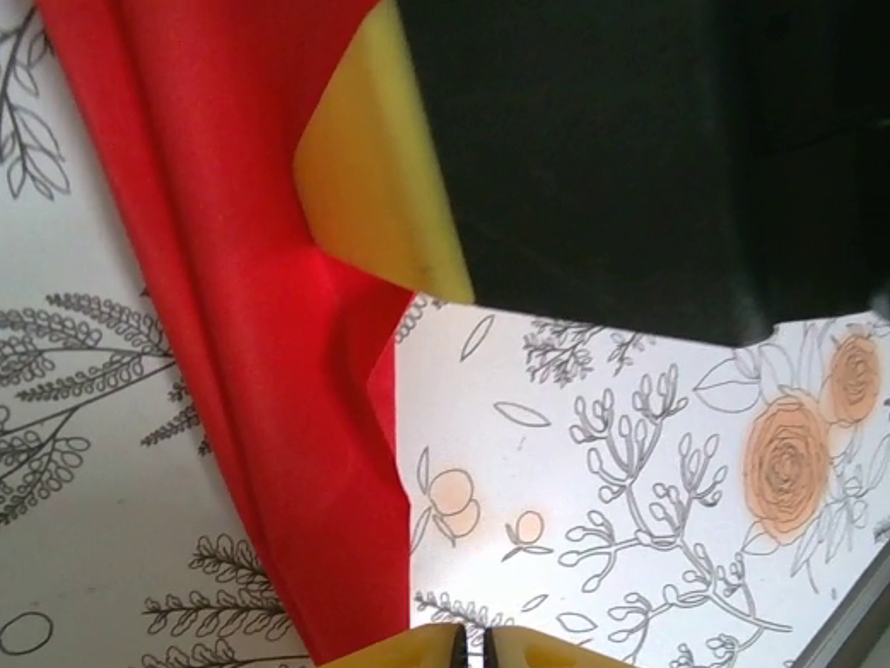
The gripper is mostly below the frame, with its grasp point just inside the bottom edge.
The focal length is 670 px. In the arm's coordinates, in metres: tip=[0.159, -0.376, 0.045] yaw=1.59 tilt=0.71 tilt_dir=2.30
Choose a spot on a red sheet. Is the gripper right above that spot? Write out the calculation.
Red sheet: pixel (197, 93)
Spot straight below the gripper: (390, 606)
Error right in the picture ~ -0.031 m
Error up in the picture ~ 0.080 m
Picture right, in the arm's axes = (cos(yaw), sin(yaw)) = (cos(1.59), sin(1.59)) = (-0.019, 1.000)
Picture up, in the arm's axes = (-sin(yaw), cos(yaw)) = (-1.000, -0.019)
Move = error right * picture right + error up * picture up = -0.031 * (-0.019, 1.000) + 0.080 * (-1.000, -0.019) = (-0.079, -0.033) m
Target = tip + move = (0.159, -0.376) + (-0.079, -0.033) = (0.080, -0.409) m
Distance to move = sqrt((-0.079)**2 + (-0.033)**2) = 0.086 m
Lined up (within 0.02 m)? 0.086 >= 0.02, so no
